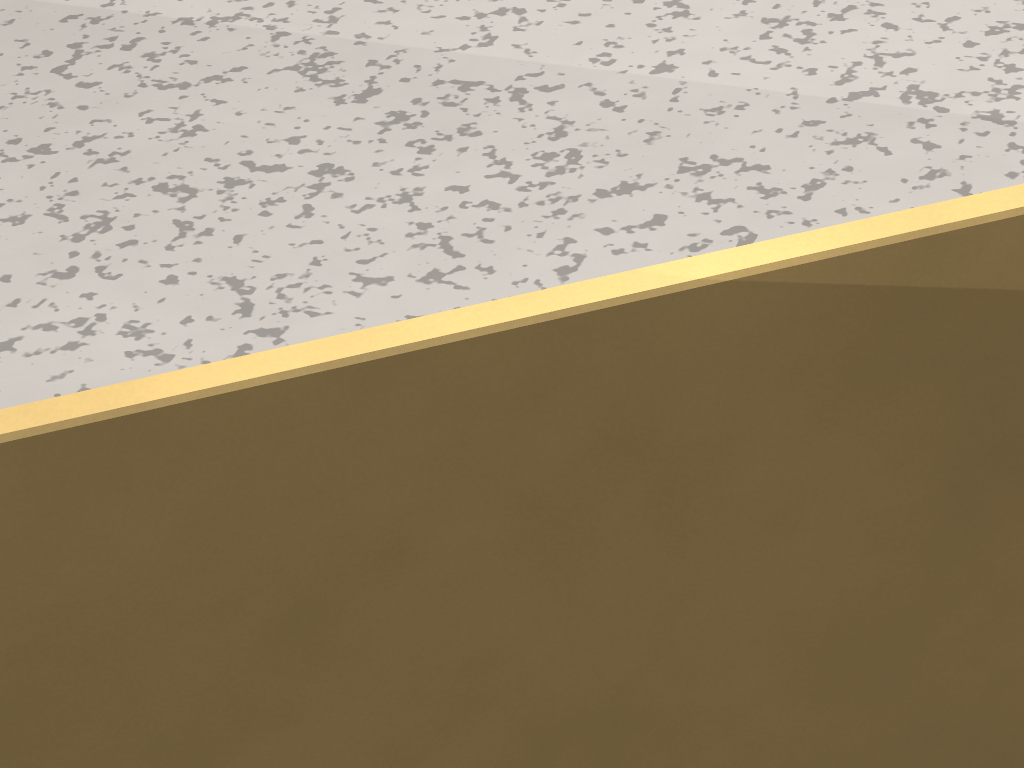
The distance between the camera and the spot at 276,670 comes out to 51 cm.
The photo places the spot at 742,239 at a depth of 94 cm.
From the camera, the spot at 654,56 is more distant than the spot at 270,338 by 18 cm.
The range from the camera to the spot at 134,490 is 47 cm.
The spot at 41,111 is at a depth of 108 cm.
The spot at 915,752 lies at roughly 59 cm from the camera.
